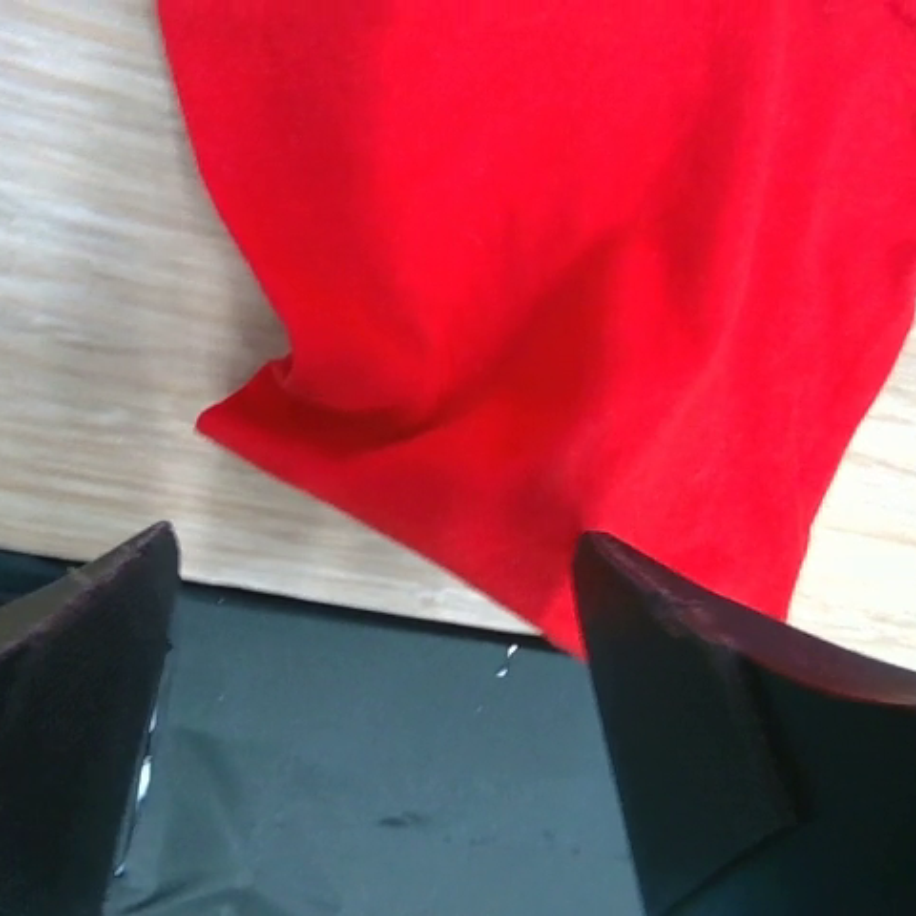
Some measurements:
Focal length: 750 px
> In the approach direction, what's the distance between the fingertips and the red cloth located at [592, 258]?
0.055 meters or so.
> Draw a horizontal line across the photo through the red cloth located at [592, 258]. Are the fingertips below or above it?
The fingertips appear below the red cloth located at [592, 258] in the photo.
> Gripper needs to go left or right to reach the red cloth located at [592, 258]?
Right!
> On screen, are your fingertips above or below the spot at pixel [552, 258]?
The fingertips appear below the spot at pixel [552, 258] in the photo.
